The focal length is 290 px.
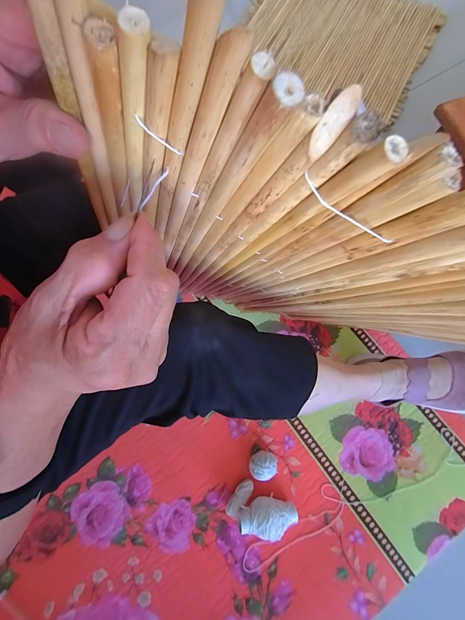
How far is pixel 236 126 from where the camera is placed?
11.6cm

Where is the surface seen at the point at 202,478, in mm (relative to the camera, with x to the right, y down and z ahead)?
(-58, 330, 576)

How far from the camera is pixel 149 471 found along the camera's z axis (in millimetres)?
590

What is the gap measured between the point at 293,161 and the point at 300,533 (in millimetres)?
637

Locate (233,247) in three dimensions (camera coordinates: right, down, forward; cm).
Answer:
(0.1, -5.0, 23.7)

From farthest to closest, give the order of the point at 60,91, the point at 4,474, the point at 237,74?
the point at 4,474 → the point at 60,91 → the point at 237,74

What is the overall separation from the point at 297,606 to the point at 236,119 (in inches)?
28.28

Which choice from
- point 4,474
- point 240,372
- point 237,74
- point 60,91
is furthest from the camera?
point 240,372

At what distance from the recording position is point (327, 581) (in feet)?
1.700

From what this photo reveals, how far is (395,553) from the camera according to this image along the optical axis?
52.5 centimetres

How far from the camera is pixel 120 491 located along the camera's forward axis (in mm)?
585

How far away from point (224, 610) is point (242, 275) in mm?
607

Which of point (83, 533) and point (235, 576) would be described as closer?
point (235, 576)

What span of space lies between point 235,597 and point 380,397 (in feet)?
1.451

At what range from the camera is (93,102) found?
12.9cm

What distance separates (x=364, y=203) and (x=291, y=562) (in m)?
0.644

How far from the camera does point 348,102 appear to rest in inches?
4.01

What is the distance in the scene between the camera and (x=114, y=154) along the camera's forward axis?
0.157 metres

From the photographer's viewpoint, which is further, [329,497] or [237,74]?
[329,497]

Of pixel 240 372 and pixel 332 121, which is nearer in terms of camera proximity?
pixel 332 121

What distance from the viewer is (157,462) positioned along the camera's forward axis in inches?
23.25

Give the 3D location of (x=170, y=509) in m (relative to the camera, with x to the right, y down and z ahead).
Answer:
(-0.122, 0.390, 0.576)

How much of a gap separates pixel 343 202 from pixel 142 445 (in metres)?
0.609
